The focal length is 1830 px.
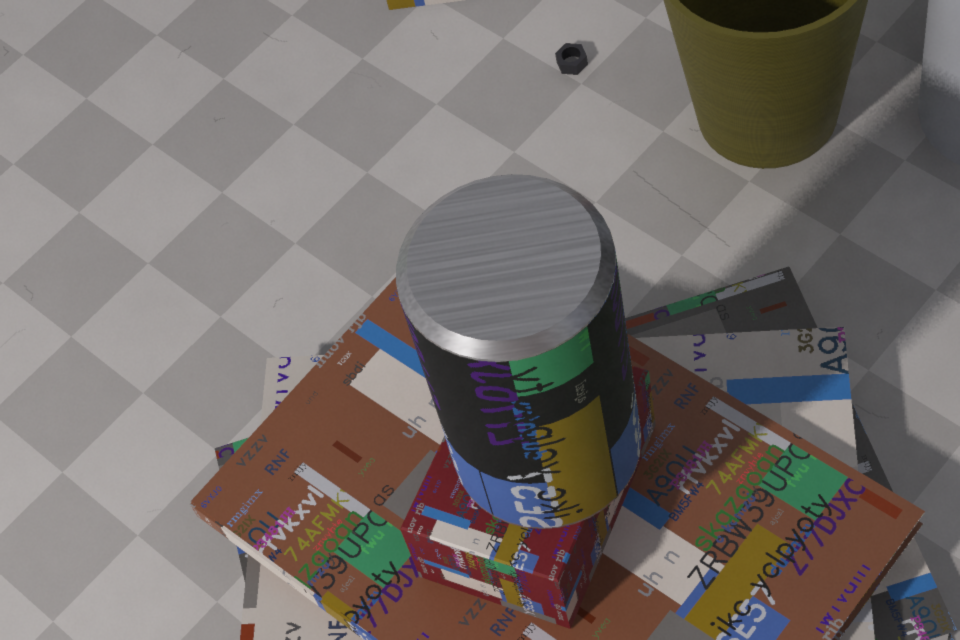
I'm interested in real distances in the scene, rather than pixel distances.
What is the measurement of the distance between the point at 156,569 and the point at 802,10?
36.0 centimetres

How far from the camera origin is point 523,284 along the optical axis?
535 millimetres

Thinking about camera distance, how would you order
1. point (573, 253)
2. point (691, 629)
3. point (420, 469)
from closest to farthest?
point (573, 253)
point (691, 629)
point (420, 469)

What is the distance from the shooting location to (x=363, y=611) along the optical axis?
66.8cm

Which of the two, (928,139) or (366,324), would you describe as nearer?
(366,324)

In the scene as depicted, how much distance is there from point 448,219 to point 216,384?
251mm

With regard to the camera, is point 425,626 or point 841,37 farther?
point 841,37

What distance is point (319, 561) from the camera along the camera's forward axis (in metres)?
0.681

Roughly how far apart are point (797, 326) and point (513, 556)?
178 mm

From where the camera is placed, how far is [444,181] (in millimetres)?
813

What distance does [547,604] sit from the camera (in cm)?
64.0

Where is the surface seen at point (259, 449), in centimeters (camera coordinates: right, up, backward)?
(-8.6, -5.0, -71.0)

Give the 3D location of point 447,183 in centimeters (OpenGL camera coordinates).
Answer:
(-1.4, 6.1, -81.2)

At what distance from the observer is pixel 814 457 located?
2.215 feet

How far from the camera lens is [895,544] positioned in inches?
25.70

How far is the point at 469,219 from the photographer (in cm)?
55.0

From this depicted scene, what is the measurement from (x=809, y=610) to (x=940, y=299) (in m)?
0.166
